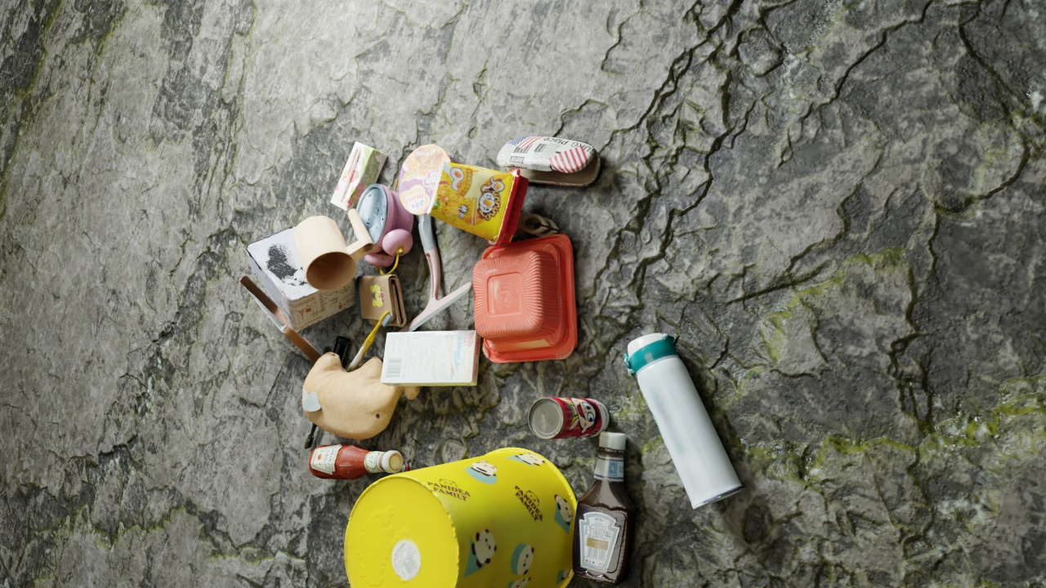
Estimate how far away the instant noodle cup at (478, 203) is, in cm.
109.3
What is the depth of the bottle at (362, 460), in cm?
123.4
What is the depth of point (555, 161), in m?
1.073
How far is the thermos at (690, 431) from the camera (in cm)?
95.4
